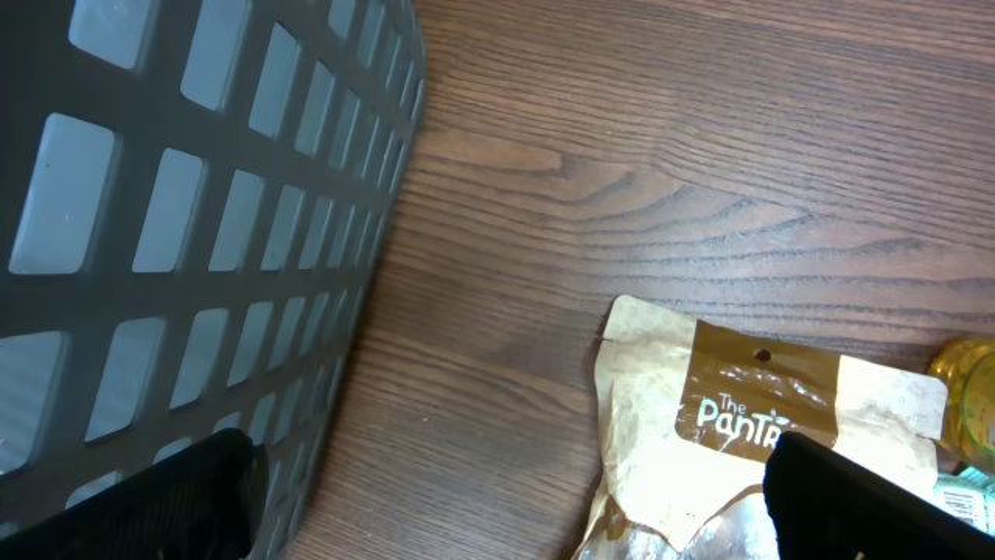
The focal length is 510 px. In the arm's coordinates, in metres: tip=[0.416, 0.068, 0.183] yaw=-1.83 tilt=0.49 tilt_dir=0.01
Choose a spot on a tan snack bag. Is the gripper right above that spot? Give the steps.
Tan snack bag: at (706, 388)
Where the gripper would land: (544, 349)
Error right in the picture: about 0.078 m
Error up in the picture: about -0.013 m
Picture right, in the arm's axes = (cos(yaw), sin(yaw)) = (cos(-1.83), sin(-1.83)) = (-0.256, -0.967)
Picture up, in the arm's axes = (-sin(yaw), cos(yaw)) = (0.967, -0.256)
Move = error right * picture right + error up * picture up = 0.078 * (-0.256, -0.967) + (-0.013) * (0.967, -0.256) = (-0.033, -0.072) m
New position = tip + move = (0.416, 0.068) + (-0.033, -0.072) = (0.383, -0.004) m
Distance to move = sqrt((-0.033)^2 + (-0.072)^2) = 0.079 m
Lined up (within 0.02 m)? 0.079 >= 0.02, so no
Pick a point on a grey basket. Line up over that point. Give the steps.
Grey basket: at (212, 119)
Where the gripper would land: (544, 349)
Error right in the picture: about -0.066 m
Error up in the picture: about 0.069 m
Picture right, in the arm's axes = (cos(yaw), sin(yaw)) = (cos(-1.83), sin(-1.83)) = (-0.256, -0.967)
Picture up, in the arm's axes = (-sin(yaw), cos(yaw)) = (0.967, -0.256)
Move = error right * picture right + error up * picture up = -0.066 * (-0.256, -0.967) + 0.069 * (0.967, -0.256) = (0.084, 0.046) m
New position = tip + move = (0.416, 0.068) + (0.084, 0.046) = (0.500, 0.114) m
Distance to move = sqrt(0.084^2 + 0.046^2) = 0.096 m
Lined up before moving (within 0.02 m)? 0.096 >= 0.02, so no
